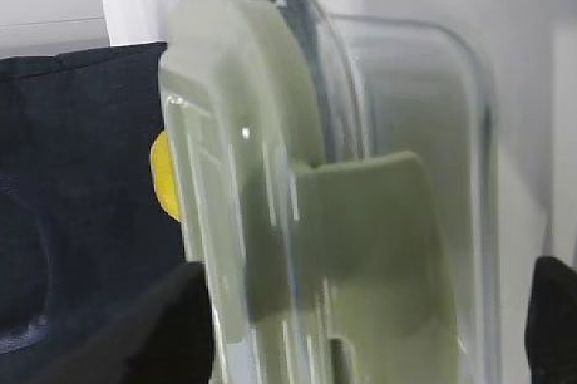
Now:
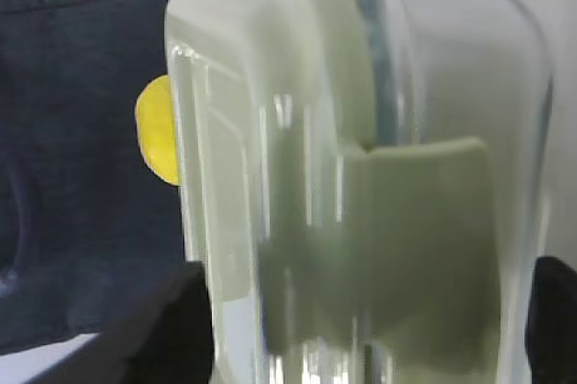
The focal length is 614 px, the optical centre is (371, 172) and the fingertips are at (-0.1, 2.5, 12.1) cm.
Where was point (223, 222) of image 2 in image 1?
[218, 252]
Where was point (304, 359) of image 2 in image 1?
[281, 359]
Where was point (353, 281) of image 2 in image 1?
[313, 284]
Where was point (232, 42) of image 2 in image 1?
[205, 88]
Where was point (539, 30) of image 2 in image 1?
[474, 59]
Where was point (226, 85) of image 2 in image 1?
[207, 122]
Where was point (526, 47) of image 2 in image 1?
[461, 74]
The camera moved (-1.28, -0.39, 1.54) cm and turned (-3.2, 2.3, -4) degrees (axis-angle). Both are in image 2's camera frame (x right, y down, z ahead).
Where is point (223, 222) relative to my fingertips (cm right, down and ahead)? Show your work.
In image 1: (218, 252)
Lens distortion: small
Corrected for the turn = (218, 252) rotated by (3.2, -2.3, 4) degrees = (188, 206)
Shift in x = 188 - 223 = -35 px
Pixels from centre = 188 - 371 = -183 px
Depth = (focal length * move right - pixels from centre * move ahead) / shift = (614 * (-1.28) - (-183) * 1.54) / (-35) = (-785.92 - (-281.82)) / (-35) = -504.1 / (-35) = 14.4 cm
Right of the camera = (x - centre x) * depth / focal length = (223 - 371) * 14.4 / 614 = -3.5 cm
Down from the camera = (y - centre y) * depth / focal length = (222 - 172) * 14.4 / 614 = 1.2 cm
Offset = (right, down, depth) - fingertips = (-3.5, 1.2, 14.4) - (-0.1, 2.5, 12.1) = (-3.4, -1.3, 2.3) cm
Would the fingertips close on that exact spot? no
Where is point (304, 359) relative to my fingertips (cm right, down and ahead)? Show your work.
In image 1: (281, 359)
Lens distortion: small
Corrected for the turn = (281, 359) rotated by (3.2, -2.3, 4) degrees = (246, 316)
Shift in x = 246 - 304 = -58 px
Pixels from centre = 246 - 371 = -125 px
Depth = (focal length * move right - pixels from centre * move ahead) / shift = (614 * (-1.28) - (-125) * 1.54) / (-58) = (-785.92 - (-192.5)) / (-58) = -593.42 / (-58) = 10.2 cm
Right of the camera = (x - centre x) * depth / focal length = (304 - 371) * 10.2 / 614 = -1.1 cm
Down from the camera = (y - centre y) * depth / focal length = (359 - 172) * 10.2 / 614 = 3.1 cm
Offset = (right, down, depth) - fingertips = (-1.1, 3.1, 10.2) - (-0.1, 2.5, 12.1) = (-1.0, 0.6, -1.9) cm
Would the fingertips close on that exact spot? yes
